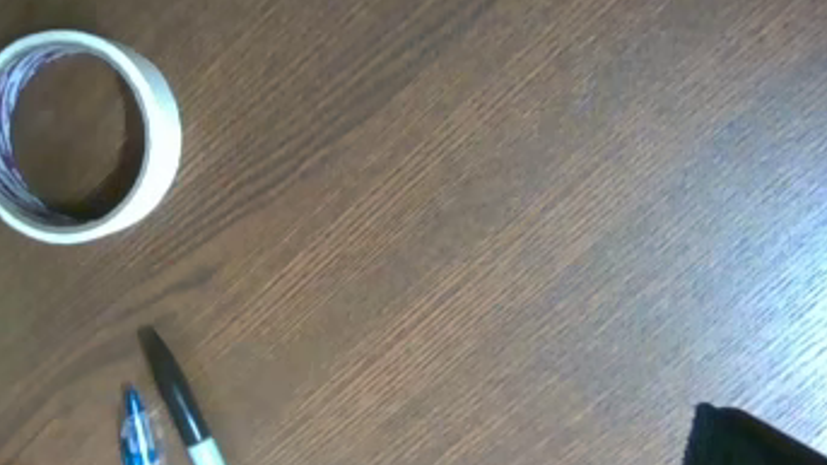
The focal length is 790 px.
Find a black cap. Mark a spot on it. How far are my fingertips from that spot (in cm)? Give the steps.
Where the fingertips would meet: pixel (319, 443), depth ≈ 9.5 cm
Black cap: pixel (174, 391), depth ≈ 34.5 cm
Forward = object depth - fingertip depth = 34.5 - 9.5 = 25.0 cm
Right of the fingertips ≈ -6.4 cm
Down from the fingertips ≈ 6.9 cm
Distance = √(forward² + right² + down²) = √(25.0² + (-6.4)² + 6.9²) = 26.7 cm
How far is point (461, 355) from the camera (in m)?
0.330
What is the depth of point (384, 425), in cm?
33.7
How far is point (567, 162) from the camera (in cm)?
31.8
